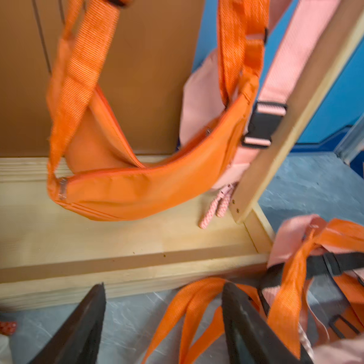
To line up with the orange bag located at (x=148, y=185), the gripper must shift left.
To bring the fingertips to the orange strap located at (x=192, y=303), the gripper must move 3.9 cm right, 19.4 cm down and 12.4 cm forward.
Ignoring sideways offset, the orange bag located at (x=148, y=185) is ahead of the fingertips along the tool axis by 18.6 cm.
